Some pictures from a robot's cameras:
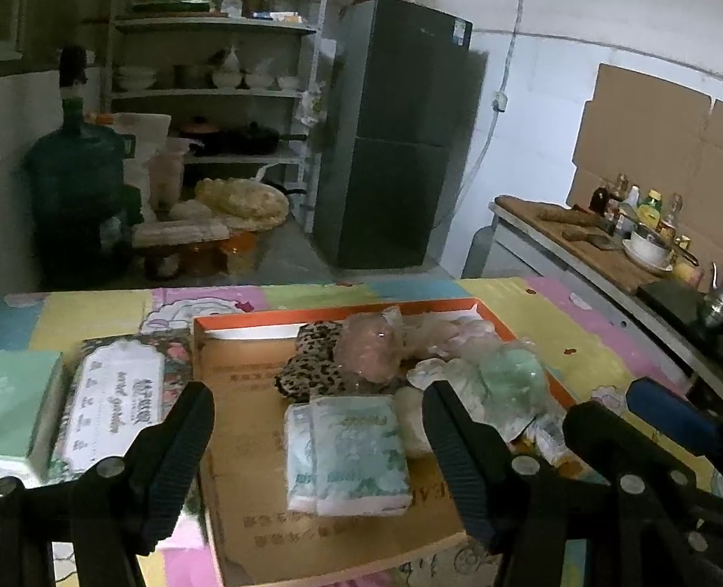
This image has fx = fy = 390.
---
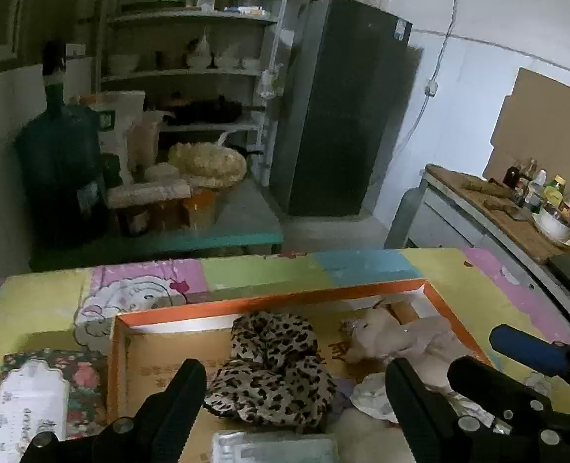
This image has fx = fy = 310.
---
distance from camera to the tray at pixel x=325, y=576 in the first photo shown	15.8 centimeters
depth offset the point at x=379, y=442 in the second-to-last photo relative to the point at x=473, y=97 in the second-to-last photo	-176.3 centimeters
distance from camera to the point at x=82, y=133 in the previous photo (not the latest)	67.8 centimeters
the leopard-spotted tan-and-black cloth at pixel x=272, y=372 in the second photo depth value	18.1 centimeters
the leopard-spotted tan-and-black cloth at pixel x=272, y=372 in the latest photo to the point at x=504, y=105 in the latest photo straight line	165.3 centimeters
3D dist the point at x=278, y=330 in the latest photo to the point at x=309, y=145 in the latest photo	168.7 centimeters
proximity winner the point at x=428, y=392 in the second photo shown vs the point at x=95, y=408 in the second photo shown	The point at x=428, y=392 in the second photo shown
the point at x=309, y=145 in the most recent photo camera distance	178.5 centimeters
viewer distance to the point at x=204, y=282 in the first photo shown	93.6 centimeters
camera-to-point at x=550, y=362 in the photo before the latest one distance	39.7 centimeters
